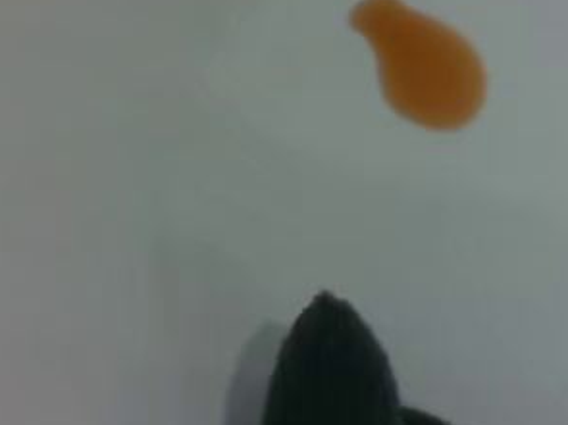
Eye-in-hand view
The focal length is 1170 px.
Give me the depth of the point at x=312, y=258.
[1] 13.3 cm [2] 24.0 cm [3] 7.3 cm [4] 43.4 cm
2
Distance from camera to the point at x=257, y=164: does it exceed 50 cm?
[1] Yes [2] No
2
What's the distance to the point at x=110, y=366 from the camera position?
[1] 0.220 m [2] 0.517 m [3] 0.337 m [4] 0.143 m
1
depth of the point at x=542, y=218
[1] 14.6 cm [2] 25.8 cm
2
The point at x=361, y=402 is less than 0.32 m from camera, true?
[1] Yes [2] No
1
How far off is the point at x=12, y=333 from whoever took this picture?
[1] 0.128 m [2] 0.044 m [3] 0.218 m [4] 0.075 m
3
